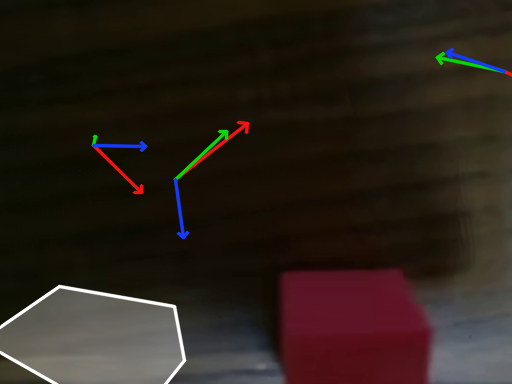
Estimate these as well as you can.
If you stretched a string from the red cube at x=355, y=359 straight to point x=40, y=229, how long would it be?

2.6 in

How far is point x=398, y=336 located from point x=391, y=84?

1.9 in

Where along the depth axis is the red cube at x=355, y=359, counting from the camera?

3.8 in

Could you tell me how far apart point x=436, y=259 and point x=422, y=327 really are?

1.1 in

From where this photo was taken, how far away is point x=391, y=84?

4.4 in

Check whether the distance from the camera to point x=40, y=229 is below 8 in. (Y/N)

Y

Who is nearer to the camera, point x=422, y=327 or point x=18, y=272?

point x=422, y=327

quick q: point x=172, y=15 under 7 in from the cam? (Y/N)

Y

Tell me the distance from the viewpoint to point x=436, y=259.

4.8 in

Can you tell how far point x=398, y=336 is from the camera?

3.8 in

